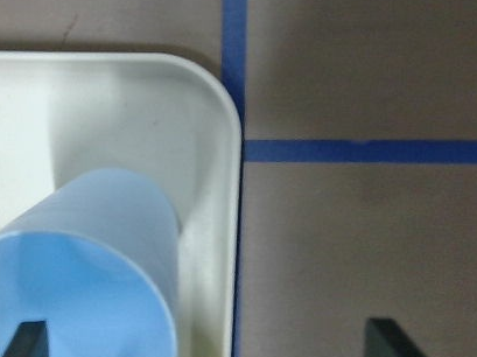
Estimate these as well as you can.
Q1. Tell me which way, left or right, the TCP should go for the cup at x=85, y=263. Reply in plain English.
A1. To line up with the cup at x=85, y=263, the gripper must shift left.

Q2. how much further forward from the jaw tips to the cup at x=85, y=263
No need to be exact. Reply in plain English.
A2. To be level with the cup at x=85, y=263, the gripper must still advance 8 cm.

